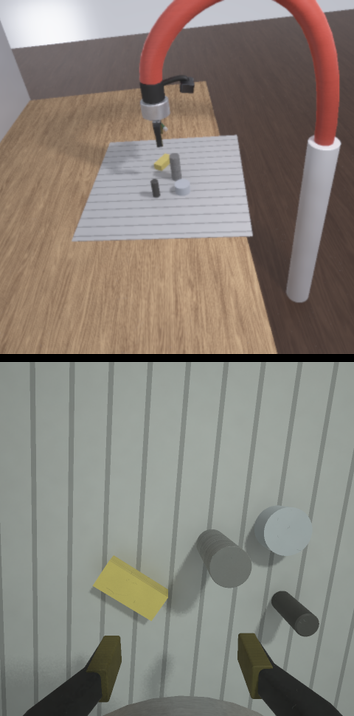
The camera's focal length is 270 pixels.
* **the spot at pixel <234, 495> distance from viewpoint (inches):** 10
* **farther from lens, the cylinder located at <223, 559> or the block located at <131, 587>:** block
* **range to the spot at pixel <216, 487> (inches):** 9
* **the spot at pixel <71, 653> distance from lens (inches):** 10
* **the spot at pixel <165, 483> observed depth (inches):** 9
